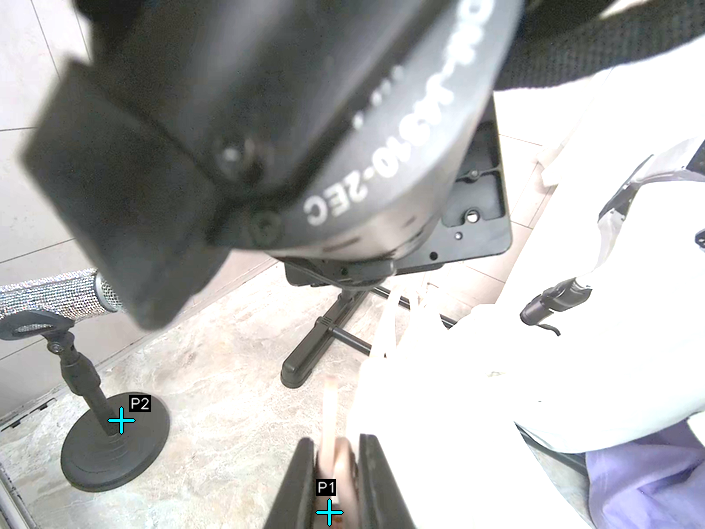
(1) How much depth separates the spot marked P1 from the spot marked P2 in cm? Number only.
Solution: 29.2
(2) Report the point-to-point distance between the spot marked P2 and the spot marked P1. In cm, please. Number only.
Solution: 44.1
